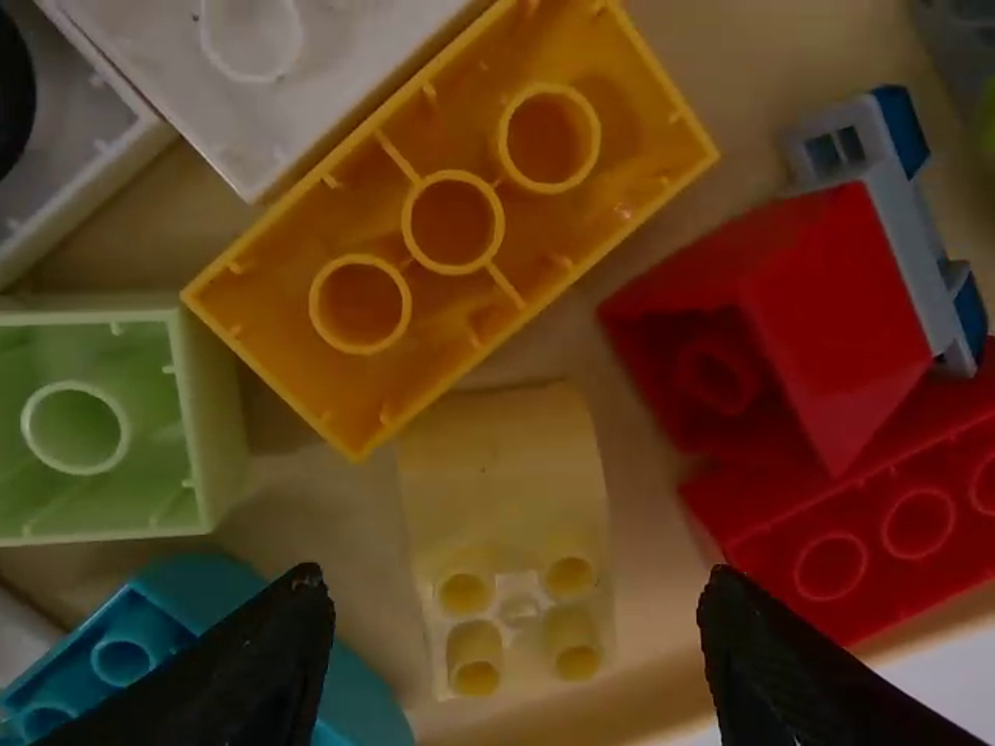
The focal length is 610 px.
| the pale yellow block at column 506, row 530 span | 5.2 cm |
